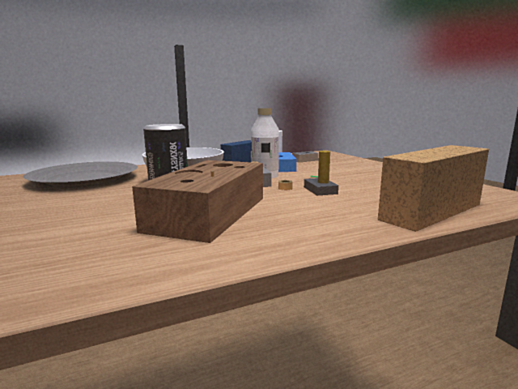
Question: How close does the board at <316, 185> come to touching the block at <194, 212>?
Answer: about 9.4 centimetres

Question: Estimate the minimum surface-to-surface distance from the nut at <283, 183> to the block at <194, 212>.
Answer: about 6.8 centimetres

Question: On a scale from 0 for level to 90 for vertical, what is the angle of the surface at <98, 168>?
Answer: about 17 deg

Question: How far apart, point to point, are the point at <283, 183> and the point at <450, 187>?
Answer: about 27.1 centimetres

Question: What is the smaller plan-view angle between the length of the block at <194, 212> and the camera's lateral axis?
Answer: about 71 deg

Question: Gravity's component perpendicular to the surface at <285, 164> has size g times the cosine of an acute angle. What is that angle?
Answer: about 90 deg

